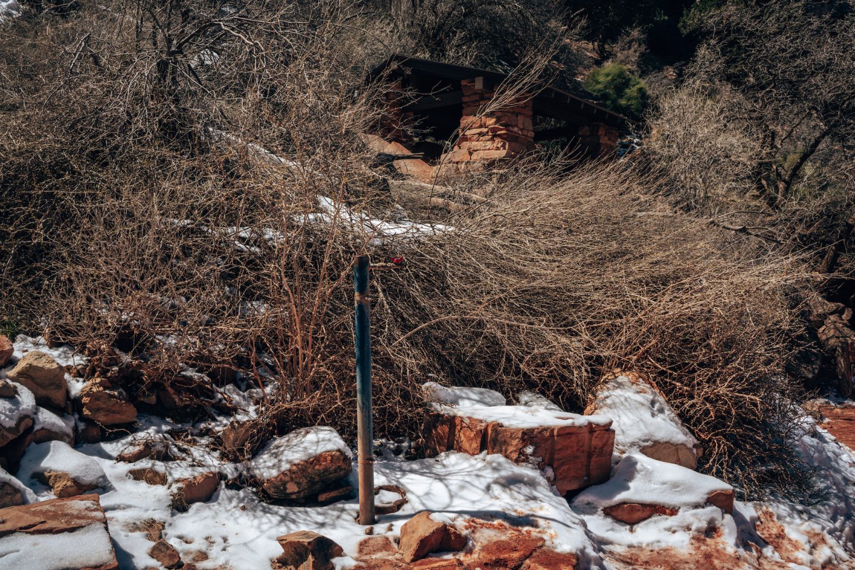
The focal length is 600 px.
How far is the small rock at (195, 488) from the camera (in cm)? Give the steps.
Edge pixels: (171, 495), (219, 483)
Real size ~ 25.5 cm
Size in pixels = sqrt((219 - 171)**2 + (495 - 483)**2) = 49 px
Depth = focal length * real size / size in pixels = 600 * 25.5 / 49 = 312.2 cm
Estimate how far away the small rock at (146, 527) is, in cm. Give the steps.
Edge pixels: (128, 525), (163, 537)
Real size ~ 16.9 cm
Size in pixels = sqrt((163 - 128)**2 + (537 - 525)**2) = 37 px
Depth = focal length * real size / size in pixels = 600 * 16.9 / 37 = 274.1 cm
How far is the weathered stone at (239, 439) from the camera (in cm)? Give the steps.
Edge pixels: (220, 433), (254, 433)
Real size ~ 20.0 cm
Size in pixels = 254 - 220 = 34 px
Depth = focal length * real size / size in pixels = 600 * 20.0 / 34 = 352.9 cm
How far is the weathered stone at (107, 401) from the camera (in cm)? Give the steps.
Edge pixels: (82, 409), (136, 409)
Real size ~ 30.6 cm
Size in pixels = 136 - 82 = 54 px
Depth = focal length * real size / size in pixels = 600 * 30.6 / 54 = 340.0 cm
